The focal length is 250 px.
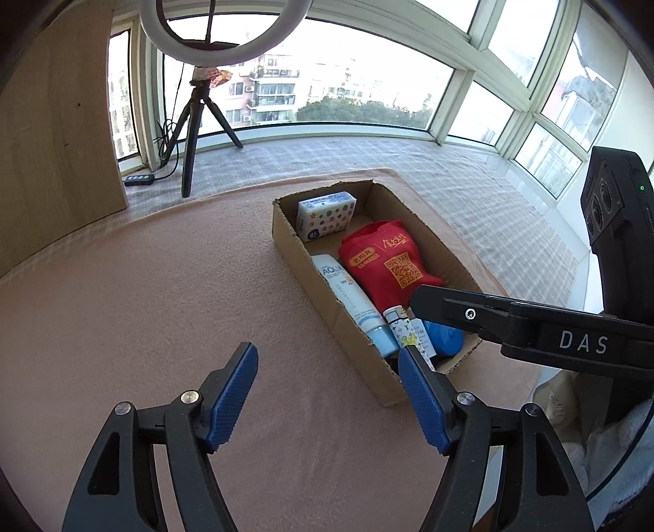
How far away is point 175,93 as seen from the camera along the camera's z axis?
31.4 centimetres

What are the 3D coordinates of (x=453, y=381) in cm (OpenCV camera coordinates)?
(15.1, 12.3, 25.8)

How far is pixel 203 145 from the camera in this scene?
43.1 centimetres

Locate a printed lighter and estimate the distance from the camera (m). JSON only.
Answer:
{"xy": [403, 327], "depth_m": 0.238}

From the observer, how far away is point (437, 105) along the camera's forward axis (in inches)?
26.74

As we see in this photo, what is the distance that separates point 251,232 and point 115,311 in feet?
0.689

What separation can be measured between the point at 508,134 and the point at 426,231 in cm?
133.4

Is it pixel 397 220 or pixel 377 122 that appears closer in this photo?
pixel 397 220

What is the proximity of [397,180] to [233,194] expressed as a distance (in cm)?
33.4

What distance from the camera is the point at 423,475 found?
188 millimetres

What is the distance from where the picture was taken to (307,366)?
0.241 meters

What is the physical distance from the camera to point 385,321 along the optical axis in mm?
256

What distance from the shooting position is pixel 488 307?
94 millimetres

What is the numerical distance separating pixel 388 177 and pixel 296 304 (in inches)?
14.36

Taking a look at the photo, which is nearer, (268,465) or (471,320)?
(471,320)

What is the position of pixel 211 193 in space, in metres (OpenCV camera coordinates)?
(-0.192, -0.141, 0.365)

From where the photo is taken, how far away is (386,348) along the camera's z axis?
0.227 metres

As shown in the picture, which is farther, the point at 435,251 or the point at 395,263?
the point at 435,251
